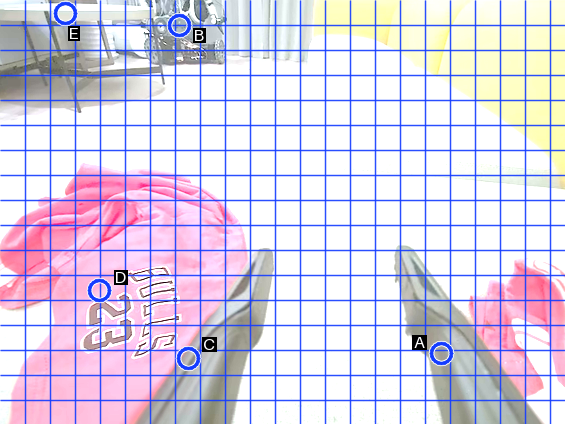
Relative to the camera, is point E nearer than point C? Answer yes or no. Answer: no
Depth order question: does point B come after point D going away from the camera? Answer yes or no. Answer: yes
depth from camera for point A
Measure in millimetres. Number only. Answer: 64
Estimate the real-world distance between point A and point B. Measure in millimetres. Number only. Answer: 3512
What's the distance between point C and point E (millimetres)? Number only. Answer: 2085
